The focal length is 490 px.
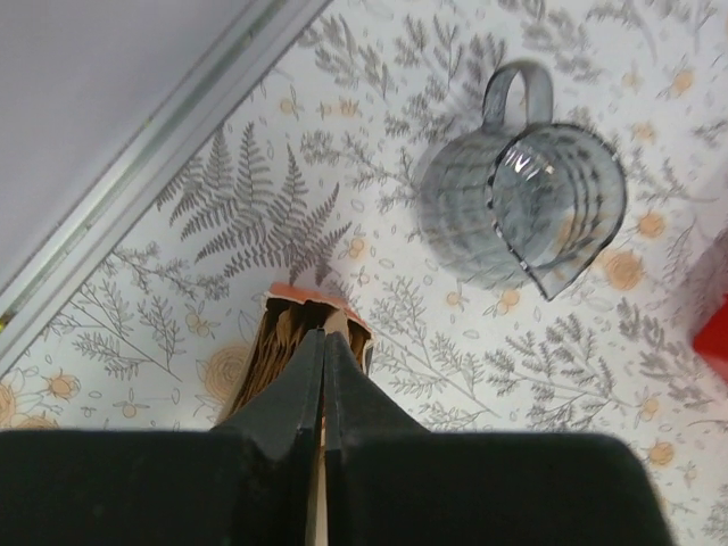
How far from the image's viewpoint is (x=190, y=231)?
32.7 centimetres

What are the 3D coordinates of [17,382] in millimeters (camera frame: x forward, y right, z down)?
(315, -236, 75)

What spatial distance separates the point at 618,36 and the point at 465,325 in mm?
234

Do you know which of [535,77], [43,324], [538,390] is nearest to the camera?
[535,77]

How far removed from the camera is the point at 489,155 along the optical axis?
277 millimetres

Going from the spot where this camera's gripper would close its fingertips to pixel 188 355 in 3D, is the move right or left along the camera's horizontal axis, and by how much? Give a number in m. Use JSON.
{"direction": "left", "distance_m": 0.110}

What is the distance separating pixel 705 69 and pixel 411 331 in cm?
28.8

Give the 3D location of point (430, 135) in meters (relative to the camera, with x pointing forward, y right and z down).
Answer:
(0.346, 0.046, -0.095)

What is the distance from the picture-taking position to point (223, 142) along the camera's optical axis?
0.33 m

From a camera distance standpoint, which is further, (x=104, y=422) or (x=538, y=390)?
(x=538, y=390)

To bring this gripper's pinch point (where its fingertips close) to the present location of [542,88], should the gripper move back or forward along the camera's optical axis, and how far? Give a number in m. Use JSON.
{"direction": "forward", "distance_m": 0.115}

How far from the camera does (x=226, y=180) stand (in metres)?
0.33

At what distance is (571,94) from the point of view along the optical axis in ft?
1.18

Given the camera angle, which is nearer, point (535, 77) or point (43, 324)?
point (535, 77)

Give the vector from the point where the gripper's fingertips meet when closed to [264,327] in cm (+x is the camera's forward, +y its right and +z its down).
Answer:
(7.6, -3.5, 0.5)

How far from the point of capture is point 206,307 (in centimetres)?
33.0

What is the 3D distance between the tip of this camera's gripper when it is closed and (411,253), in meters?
0.21

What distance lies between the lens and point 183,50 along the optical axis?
321 millimetres

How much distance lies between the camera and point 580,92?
0.36 meters

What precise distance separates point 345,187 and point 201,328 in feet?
0.46

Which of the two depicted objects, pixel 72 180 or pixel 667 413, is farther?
pixel 667 413

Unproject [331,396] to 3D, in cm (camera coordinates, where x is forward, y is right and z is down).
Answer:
(9.3, -0.6, 2.4)

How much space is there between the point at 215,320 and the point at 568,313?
253 millimetres

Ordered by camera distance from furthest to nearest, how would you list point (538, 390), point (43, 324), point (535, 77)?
point (538, 390) → point (43, 324) → point (535, 77)

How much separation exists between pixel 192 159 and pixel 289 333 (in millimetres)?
168

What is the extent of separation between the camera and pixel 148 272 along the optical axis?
32.4 centimetres

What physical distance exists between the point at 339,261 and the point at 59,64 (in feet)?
0.65
